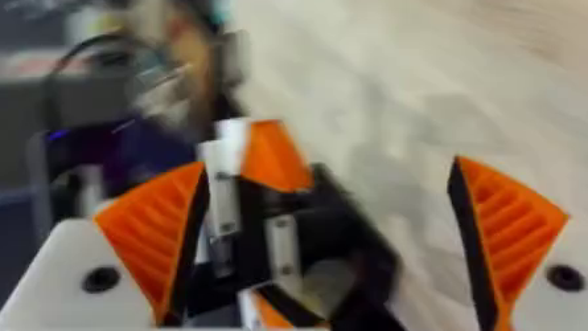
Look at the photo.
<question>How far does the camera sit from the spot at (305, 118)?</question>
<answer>approx. 25.8 inches</answer>
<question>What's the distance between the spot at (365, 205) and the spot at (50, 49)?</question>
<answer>approx. 151.5 inches</answer>
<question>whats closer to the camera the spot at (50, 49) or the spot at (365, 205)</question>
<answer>the spot at (365, 205)</answer>
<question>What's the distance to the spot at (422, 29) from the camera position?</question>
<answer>approx. 16.4 inches</answer>
